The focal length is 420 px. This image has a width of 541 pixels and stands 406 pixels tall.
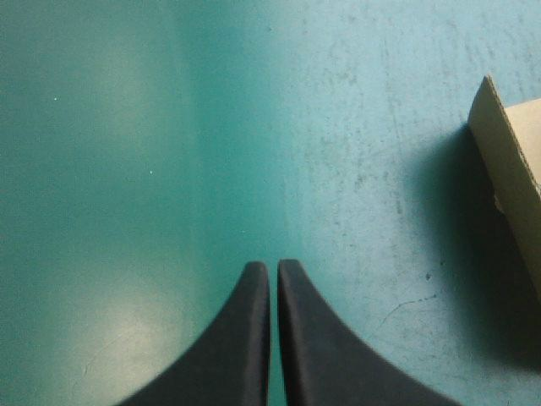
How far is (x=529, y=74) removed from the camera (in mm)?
301

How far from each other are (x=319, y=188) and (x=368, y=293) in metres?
0.078

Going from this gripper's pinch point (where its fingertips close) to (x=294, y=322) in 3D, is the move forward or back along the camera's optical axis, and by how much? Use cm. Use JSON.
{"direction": "back", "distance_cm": 3.6}

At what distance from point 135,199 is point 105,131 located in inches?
2.30

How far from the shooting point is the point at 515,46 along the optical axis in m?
0.306

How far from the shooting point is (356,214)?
0.291m

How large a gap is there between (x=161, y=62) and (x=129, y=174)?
91 millimetres

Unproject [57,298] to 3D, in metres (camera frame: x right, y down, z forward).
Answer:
(-0.146, 0.081, 0.294)

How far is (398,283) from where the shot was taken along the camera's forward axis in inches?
11.01

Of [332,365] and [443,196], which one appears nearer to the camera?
[332,365]

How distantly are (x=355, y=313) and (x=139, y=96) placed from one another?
22.2 cm

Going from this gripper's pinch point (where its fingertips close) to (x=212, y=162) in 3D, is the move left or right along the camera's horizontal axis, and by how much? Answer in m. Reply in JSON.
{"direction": "left", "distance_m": 0.042}

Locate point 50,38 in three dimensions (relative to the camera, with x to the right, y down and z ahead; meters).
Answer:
(-0.172, -0.114, 0.336)

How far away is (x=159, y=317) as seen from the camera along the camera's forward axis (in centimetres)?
28.6

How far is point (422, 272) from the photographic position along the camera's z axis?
11.02 inches

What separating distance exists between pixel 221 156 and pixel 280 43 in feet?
0.323

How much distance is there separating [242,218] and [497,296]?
175 millimetres

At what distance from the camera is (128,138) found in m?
0.314

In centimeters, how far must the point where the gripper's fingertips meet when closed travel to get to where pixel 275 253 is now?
17.0

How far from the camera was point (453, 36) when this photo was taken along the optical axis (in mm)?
311

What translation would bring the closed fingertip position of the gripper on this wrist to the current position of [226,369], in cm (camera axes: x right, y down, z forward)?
(-0.8, -0.1, -5.2)

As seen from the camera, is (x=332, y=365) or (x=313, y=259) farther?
(x=313, y=259)

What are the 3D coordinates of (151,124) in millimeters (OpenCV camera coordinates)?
(-87, -43, 315)

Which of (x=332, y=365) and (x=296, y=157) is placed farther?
(x=296, y=157)

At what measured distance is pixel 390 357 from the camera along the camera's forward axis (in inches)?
10.67
